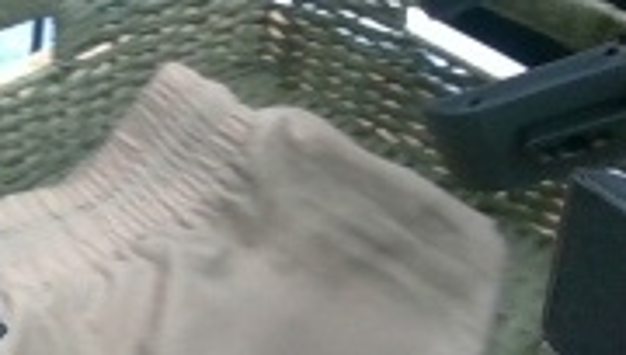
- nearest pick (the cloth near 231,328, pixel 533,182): pixel 533,182
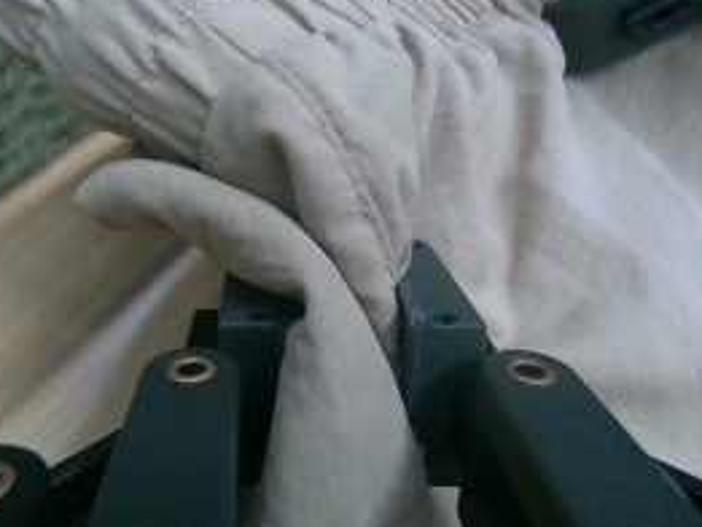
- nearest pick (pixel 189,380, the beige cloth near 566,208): pixel 189,380
